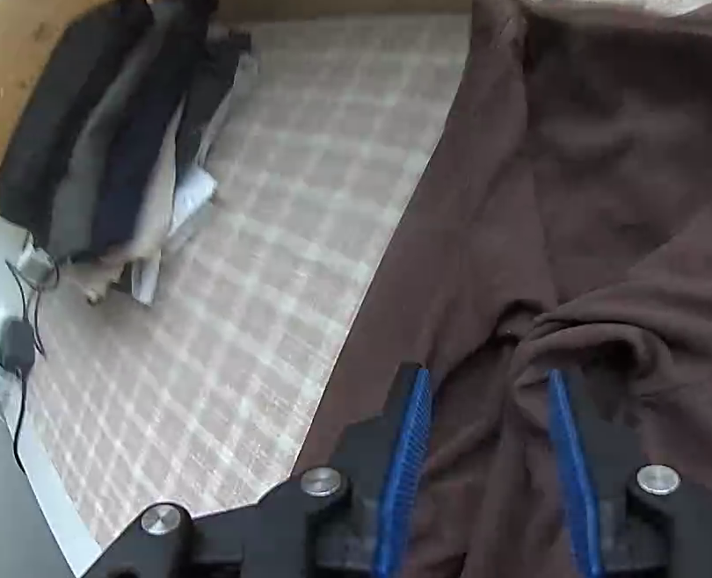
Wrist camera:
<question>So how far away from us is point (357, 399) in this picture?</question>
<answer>283mm</answer>
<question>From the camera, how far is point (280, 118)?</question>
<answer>472mm</answer>
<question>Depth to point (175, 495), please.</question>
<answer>401mm</answer>
